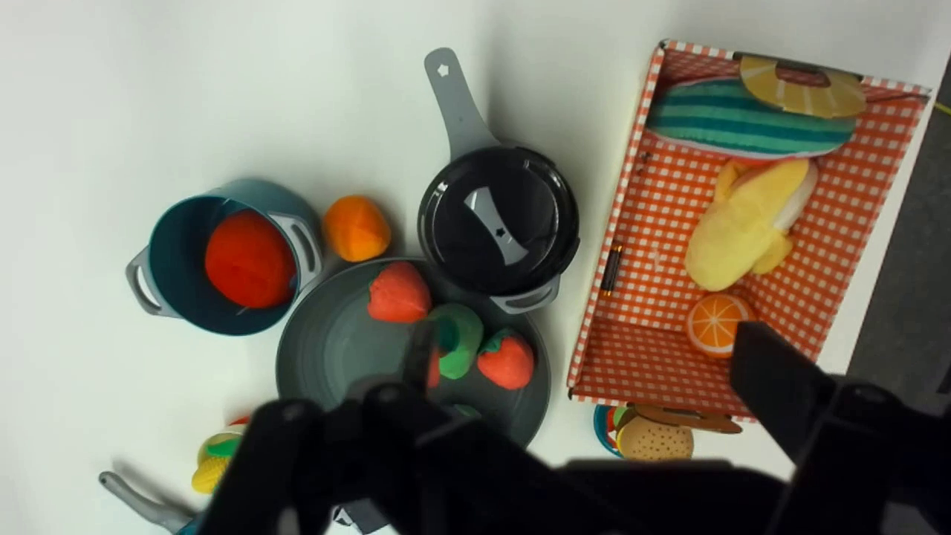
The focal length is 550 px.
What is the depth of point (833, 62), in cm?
42.9
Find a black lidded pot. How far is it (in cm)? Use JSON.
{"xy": [498, 224], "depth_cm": 37.7}
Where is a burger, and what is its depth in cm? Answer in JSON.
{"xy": [657, 438], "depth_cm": 47.5}
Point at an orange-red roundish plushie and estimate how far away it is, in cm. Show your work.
Pixel: (250, 259)
Endpoints: (215, 228), (287, 300)
Size in pixels = √((287 − 215)² + (300 − 228)²) = 102 px
True size ≈ 7.8 cm
Depth = focal length × true size / size in pixels = 550 × 7.8 / 102 = 42.1 cm
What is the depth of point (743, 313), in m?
0.45
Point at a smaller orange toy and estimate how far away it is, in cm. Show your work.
Pixel: (356, 228)
Endpoints: (347, 196), (366, 260)
Size in pixels = √((366 − 347)² + (260 − 196)²) = 67 px
True size ≈ 5.4 cm
Depth = focal length × true size / size in pixels = 550 × 5.4 / 67 = 44.3 cm
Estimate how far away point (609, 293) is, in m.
0.48
